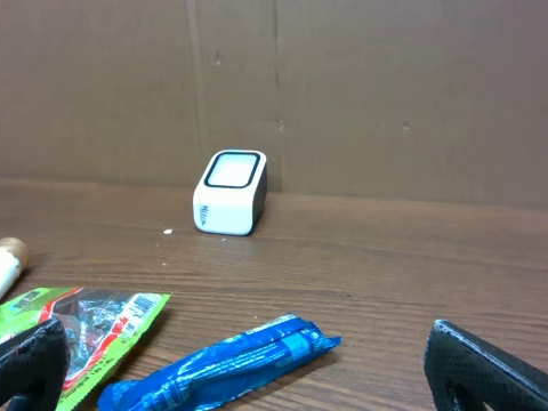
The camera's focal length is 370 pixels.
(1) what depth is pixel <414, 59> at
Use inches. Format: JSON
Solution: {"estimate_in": 21}
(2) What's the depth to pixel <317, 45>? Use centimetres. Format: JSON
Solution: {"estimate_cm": 56}
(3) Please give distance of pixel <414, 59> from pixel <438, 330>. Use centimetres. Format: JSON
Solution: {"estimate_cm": 53}
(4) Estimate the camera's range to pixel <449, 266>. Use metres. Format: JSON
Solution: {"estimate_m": 0.44}
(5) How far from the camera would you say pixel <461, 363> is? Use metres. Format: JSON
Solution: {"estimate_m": 0.08}
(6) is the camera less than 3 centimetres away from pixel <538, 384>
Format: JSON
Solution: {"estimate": false}
